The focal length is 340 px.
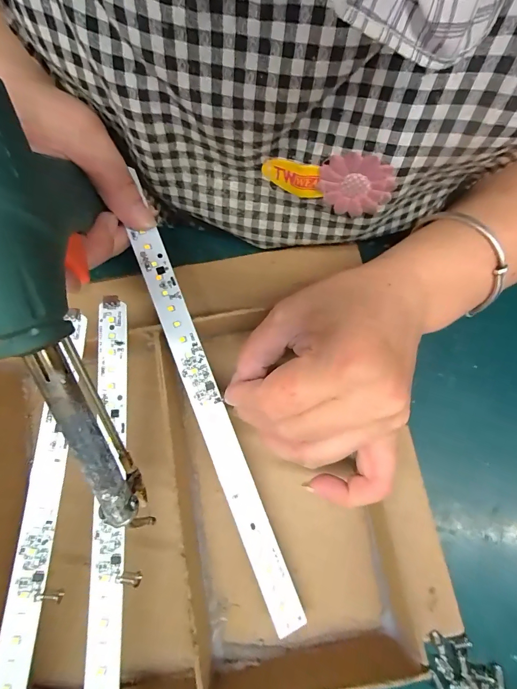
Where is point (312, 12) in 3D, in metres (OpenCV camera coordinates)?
(0.020, -0.125, 0.126)

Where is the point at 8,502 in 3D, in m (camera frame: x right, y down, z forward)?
(-0.147, 0.093, 0.198)

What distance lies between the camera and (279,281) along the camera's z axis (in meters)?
0.25

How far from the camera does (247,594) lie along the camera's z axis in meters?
0.20

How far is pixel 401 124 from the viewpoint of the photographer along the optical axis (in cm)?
15.1

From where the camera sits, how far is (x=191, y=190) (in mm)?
213

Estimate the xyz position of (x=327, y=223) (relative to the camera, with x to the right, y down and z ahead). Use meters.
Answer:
(0.043, -0.076, 0.211)

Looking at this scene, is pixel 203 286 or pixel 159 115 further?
pixel 203 286

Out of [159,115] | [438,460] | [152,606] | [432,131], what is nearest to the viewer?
[432,131]

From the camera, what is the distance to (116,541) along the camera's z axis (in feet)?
0.59

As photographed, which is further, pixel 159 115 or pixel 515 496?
pixel 515 496

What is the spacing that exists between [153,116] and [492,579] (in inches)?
12.75

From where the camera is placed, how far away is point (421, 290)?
0.18 m

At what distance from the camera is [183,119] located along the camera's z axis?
0.17m

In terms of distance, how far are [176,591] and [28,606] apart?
0.247 feet

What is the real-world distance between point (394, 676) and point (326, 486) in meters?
0.09

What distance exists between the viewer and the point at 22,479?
21.2 cm

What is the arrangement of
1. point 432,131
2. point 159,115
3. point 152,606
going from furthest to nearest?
1. point 152,606
2. point 159,115
3. point 432,131

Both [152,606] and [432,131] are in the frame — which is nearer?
[432,131]

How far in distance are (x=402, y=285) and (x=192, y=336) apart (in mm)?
120

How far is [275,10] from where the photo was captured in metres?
0.13

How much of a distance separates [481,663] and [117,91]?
0.36 m

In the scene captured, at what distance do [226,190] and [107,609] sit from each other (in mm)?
242
